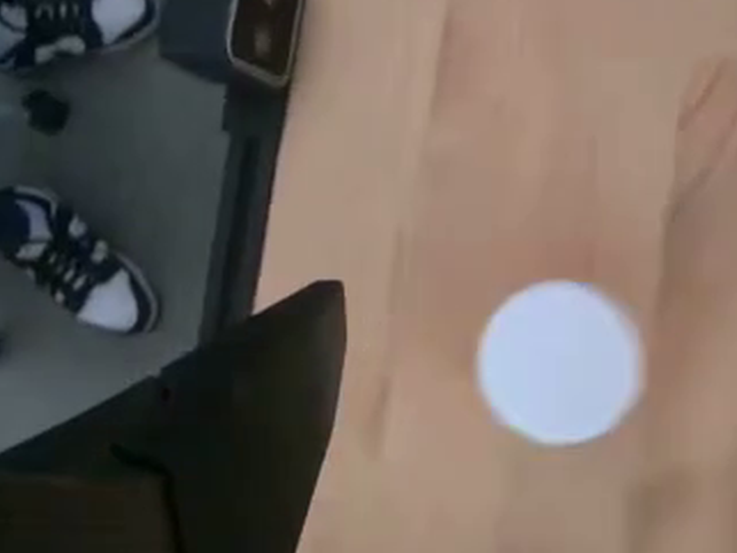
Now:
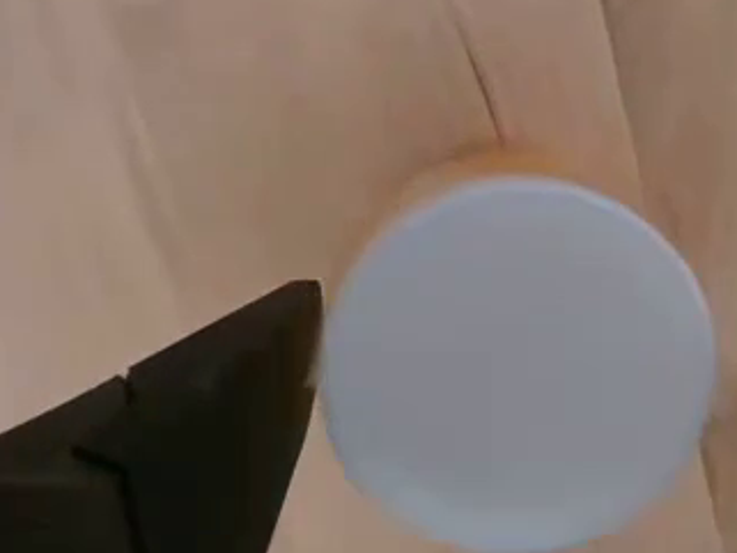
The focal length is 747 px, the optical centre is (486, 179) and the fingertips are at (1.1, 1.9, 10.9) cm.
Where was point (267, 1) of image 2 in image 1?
[501, 171]
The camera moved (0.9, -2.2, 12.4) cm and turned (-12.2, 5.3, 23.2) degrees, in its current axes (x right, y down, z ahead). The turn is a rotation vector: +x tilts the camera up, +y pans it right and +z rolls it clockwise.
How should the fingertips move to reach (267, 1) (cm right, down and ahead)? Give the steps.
Match in image 1: (501, 171)
Lens distortion: small
Corrected for the turn = (501, 171) rotated by (12.2, -5.3, -23.2) degrees = (396, 22)
Parallax in x = 396 − 267 = 129 px
Pixels from centre = 396 − 486 = -90 px
Depth = (focal length × move right − pixels from centre × move ahead) ÷ parallax = (747 × 0.9 − (-90) × 12.4) ÷ 129 = (672.3 − (-1116)) ÷ 129 = 1788.3 ÷ 129 = 13.9 cm
Right of the camera = (x − centre x) × depth ÷ focal length = (267 − 486) × 13.9 ÷ 747 = -4.1 cm
Down from the camera = (y − centre y) × depth ÷ focal length = (1 − 179) × 13.9 ÷ 747 = -3.3 cm
Offset = (right, down, depth) − fingertips = (-4.1, -3.3, 13.9) − (1.1, 1.9, 10.9) = (-5.2, -5.2, 3.0) cm
Would closing now pinch that exact spot? no
